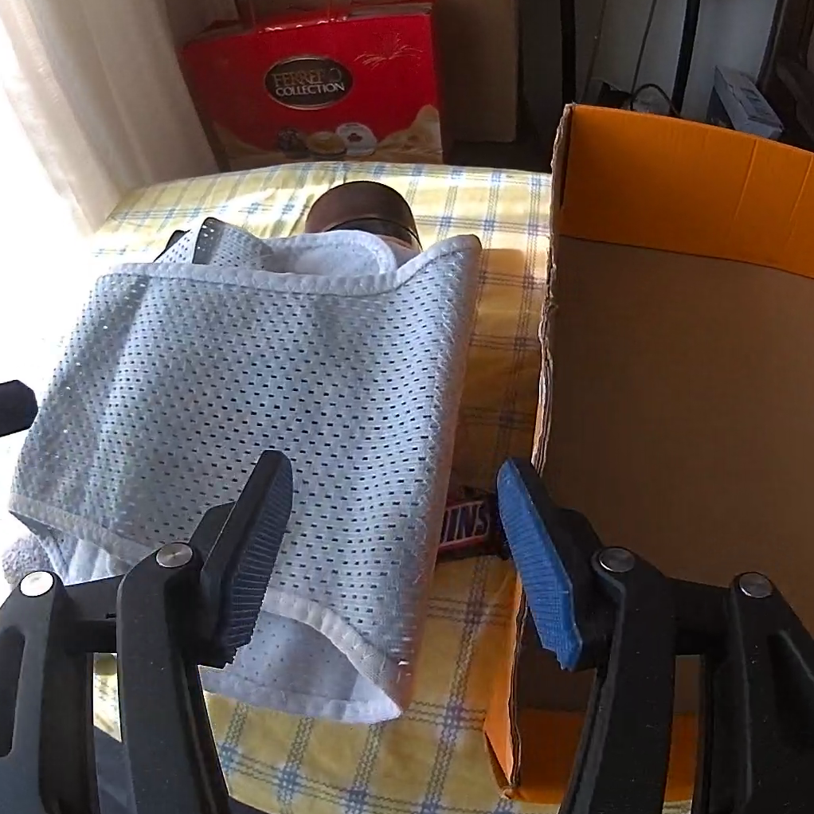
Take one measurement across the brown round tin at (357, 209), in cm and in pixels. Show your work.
Physical span ≈ 5.6 cm
Opposite edges: (313, 203), (414, 218)
Span in the image = sqrt((414 - 313)^2 + (218 - 203)^2) = 102 px
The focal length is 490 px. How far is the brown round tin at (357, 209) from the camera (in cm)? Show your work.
Depth = focal length * physical span / span in the image = 490 * 5.6 / 102 = 26.9 cm
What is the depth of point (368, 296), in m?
0.173
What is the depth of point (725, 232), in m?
0.257
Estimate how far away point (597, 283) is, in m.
0.275
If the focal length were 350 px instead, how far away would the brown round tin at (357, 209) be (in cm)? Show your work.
Depth = focal length * physical span / span in the image = 350 * 5.6 / 102 = 19.2 cm
